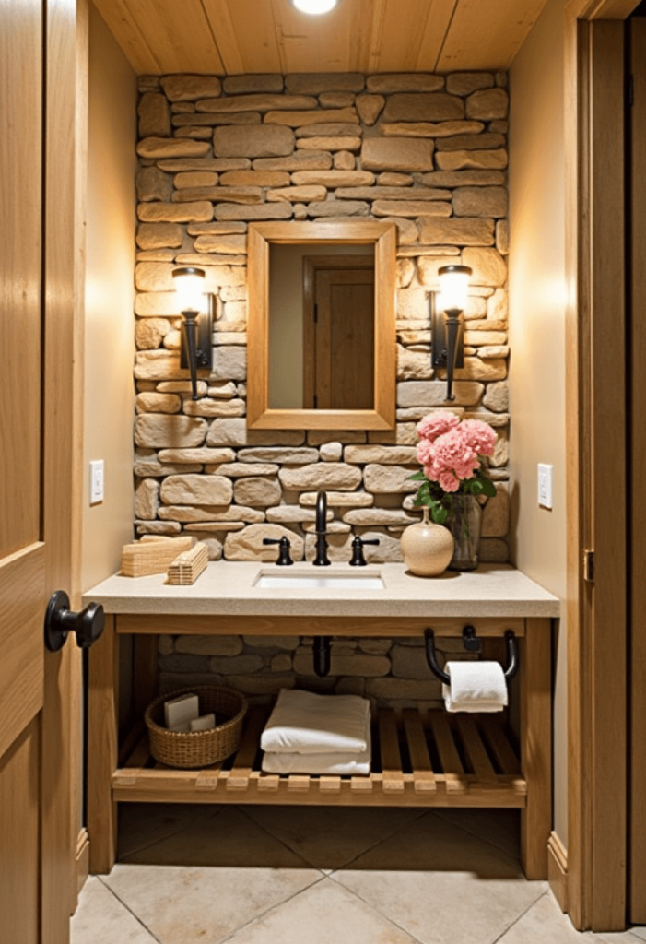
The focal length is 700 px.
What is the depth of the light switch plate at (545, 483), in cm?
205.3
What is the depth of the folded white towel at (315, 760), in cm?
204.1
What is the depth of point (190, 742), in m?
2.086
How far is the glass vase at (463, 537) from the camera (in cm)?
236.7
